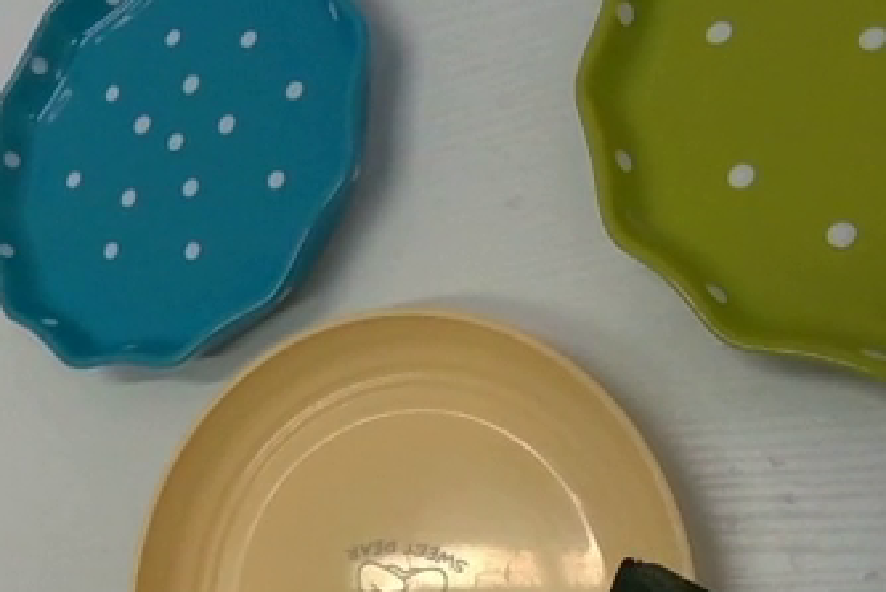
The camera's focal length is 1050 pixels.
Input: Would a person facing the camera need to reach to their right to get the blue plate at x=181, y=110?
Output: yes
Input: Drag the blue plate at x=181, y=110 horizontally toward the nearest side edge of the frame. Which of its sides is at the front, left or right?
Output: left
